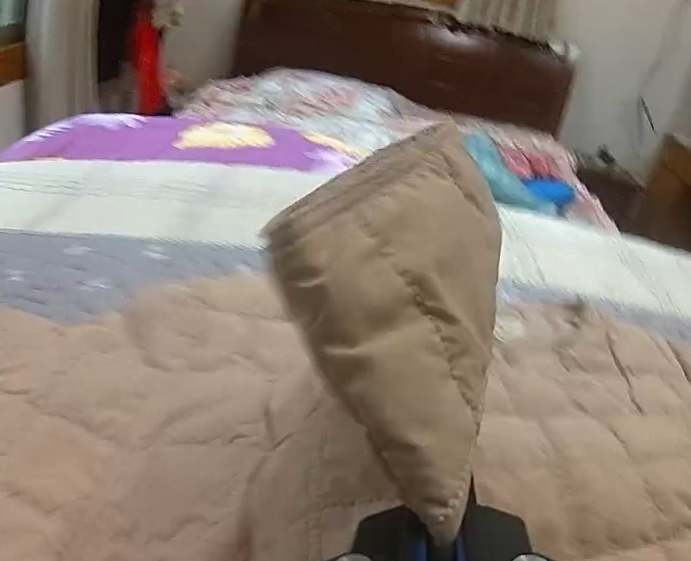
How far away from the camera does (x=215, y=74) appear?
247.8 centimetres

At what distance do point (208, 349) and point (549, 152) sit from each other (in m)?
2.135

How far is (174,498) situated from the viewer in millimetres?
213

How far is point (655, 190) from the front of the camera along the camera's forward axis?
2.399 metres

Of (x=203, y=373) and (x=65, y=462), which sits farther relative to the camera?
(x=203, y=373)

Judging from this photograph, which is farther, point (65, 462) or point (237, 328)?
point (237, 328)

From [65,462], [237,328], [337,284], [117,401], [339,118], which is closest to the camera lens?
[337,284]

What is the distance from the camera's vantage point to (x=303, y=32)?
2.333 metres

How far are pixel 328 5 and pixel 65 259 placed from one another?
232.4 cm

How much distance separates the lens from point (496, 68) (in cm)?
230.2

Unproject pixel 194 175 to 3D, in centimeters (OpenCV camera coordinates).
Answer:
(-20.0, -14.0, 60.0)

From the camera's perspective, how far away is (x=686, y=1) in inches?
75.40

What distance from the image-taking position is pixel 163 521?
202 mm

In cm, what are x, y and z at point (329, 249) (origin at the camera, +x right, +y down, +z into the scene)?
(-0.3, -0.5, 8.3)

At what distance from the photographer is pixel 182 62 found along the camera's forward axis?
2434 mm

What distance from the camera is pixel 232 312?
353 millimetres

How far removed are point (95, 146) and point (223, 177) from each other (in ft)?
1.584

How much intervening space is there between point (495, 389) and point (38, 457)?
0.289 metres

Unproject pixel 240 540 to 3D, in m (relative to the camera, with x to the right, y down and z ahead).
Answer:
(-0.053, 0.116, 0.196)

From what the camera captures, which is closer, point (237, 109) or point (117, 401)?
point (117, 401)

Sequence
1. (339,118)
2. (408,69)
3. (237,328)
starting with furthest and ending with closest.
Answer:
(408,69), (339,118), (237,328)

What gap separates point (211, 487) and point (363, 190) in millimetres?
189

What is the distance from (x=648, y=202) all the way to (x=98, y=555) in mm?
3016
